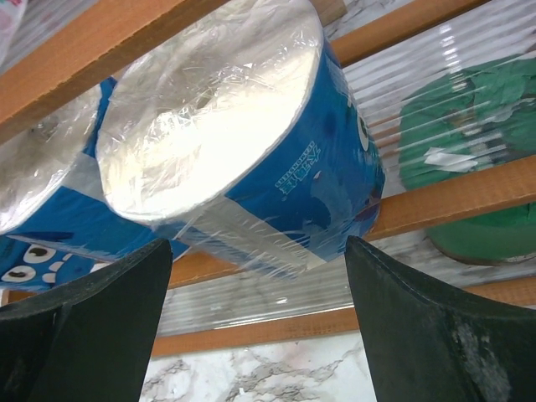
To measure how far the green-wrapped paper towel roll @ (470, 121) is from the gripper, holding the tape's zero end at the green-wrapped paper towel roll @ (470, 121), which way would the tape run as seen from the camera, left or right?
A. left B. right
A

If the hand sits mid-frame, which side of it, right or left, has more room to spare because of the wooden board @ (517, 292)?
A. right B. left
B

To make the blue-wrapped cylindrical paper towel roll @ (235, 150)'s bounding box enclose the green-wrapped paper towel roll @ (470, 121) as well, do you extend it on the right or left side?
A. right B. left
A

When painting this scene from back to front, would the blue-wrapped cylindrical paper towel roll @ (235, 150) be painted after the green-wrapped paper towel roll @ (470, 121)?
A. yes B. no
A

